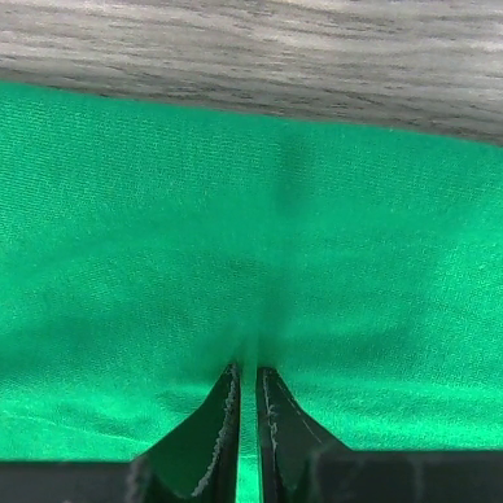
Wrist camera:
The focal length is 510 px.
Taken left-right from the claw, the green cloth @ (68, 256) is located 2 inches left.
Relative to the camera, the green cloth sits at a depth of 5 inches.
